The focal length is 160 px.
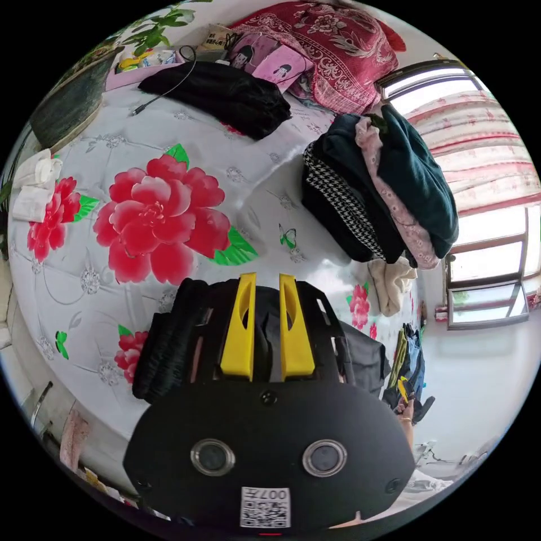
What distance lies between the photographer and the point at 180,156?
0.228m

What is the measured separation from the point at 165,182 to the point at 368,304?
0.748 meters

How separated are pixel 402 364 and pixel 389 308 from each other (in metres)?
0.672

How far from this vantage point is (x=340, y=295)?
464 mm

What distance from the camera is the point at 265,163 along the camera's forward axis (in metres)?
0.348

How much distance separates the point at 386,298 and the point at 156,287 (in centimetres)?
80.5

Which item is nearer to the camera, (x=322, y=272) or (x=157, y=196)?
(x=157, y=196)

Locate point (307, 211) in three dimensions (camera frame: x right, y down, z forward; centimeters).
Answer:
(9.6, -17.7, 41.7)

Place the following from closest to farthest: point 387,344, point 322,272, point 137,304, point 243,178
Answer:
1. point 137,304
2. point 243,178
3. point 322,272
4. point 387,344

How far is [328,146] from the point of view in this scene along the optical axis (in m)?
0.211

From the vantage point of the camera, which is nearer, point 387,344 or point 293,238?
point 293,238

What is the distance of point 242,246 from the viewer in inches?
11.49

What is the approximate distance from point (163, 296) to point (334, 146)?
0.368 metres

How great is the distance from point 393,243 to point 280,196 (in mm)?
303

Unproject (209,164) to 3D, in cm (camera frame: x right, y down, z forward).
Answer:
(-13.2, -22.7, 26.3)

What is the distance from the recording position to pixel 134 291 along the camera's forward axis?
0.181 meters

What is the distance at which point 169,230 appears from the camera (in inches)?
8.59

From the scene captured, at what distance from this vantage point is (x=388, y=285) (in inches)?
22.30

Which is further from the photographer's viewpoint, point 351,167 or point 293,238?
point 293,238

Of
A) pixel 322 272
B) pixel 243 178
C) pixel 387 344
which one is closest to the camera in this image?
pixel 243 178

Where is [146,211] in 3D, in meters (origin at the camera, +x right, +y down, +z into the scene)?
(-0.206, -0.104, 0.197)

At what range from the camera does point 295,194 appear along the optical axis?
0.396 metres

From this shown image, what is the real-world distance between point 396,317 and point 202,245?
1187 mm
